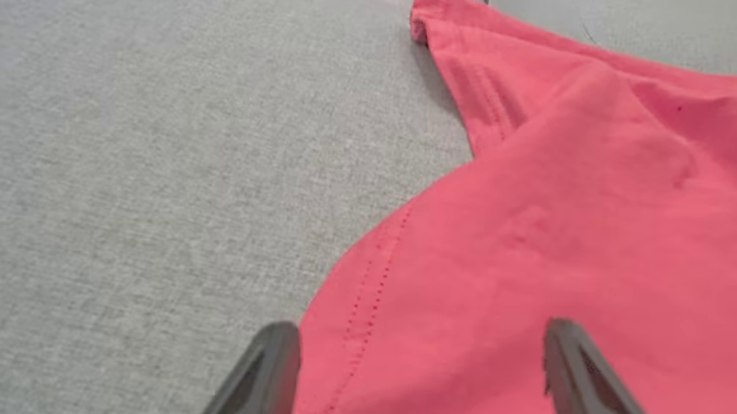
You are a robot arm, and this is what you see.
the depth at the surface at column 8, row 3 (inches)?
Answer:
10.3 in.
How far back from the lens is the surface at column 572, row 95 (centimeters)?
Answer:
23.0 cm.
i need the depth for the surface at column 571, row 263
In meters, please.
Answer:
0.178 m.
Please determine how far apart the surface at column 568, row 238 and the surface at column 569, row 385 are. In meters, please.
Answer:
0.104 m.
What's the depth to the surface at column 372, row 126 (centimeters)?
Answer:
23.3 cm.
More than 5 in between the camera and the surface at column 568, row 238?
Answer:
Yes.
